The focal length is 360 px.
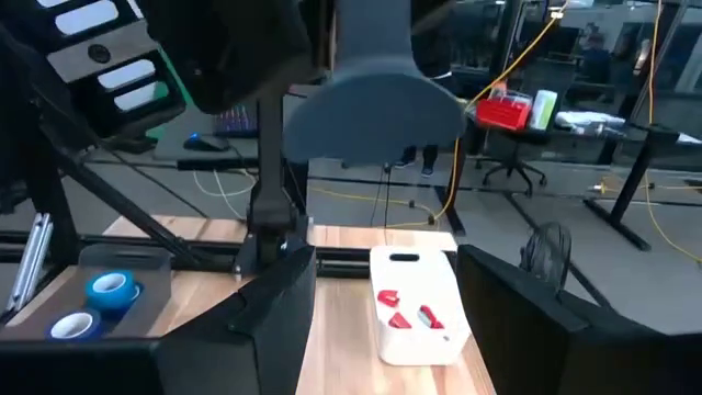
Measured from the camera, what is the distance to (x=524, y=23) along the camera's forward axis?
331.5 cm

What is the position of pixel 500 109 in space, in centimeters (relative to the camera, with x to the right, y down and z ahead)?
(87.0, -53.3, 215.3)

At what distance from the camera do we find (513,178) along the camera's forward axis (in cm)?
340.4

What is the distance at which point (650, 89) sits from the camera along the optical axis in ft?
11.318

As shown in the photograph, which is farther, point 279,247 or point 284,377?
point 279,247

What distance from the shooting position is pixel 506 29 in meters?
3.305

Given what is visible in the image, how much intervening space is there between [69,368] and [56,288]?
735 millimetres

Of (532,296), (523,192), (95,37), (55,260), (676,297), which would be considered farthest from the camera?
(523,192)

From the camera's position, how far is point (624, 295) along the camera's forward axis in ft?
6.685

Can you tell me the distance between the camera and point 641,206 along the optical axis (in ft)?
10.339

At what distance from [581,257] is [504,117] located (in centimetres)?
109.9

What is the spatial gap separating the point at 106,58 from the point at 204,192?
2.650 m

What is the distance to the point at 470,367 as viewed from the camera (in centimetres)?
53.4

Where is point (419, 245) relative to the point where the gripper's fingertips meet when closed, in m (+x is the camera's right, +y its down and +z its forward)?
(0.125, 0.088, 0.668)

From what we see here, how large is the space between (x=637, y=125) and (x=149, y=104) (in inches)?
115.58

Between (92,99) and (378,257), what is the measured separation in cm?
56.4

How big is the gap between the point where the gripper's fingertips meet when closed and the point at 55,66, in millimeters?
128

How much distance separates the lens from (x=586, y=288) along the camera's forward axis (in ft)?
6.767

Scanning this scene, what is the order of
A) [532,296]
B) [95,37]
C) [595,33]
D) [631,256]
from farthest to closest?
[595,33] > [631,256] > [95,37] > [532,296]

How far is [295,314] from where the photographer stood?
0.081 metres

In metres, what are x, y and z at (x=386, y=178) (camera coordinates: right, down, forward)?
(0.258, -0.164, 3.177)

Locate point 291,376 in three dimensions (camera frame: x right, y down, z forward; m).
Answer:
(-0.015, 0.041, 0.080)

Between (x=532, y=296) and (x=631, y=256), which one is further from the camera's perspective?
(x=631, y=256)

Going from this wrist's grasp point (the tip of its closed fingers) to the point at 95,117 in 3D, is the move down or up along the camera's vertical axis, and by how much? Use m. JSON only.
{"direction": "up", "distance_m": 0.047}

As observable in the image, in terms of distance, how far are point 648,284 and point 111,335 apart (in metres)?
2.733

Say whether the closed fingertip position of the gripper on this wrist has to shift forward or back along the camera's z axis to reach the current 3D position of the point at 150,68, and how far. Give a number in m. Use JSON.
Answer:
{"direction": "forward", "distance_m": 0.019}

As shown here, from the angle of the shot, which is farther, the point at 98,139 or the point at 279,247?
the point at 279,247
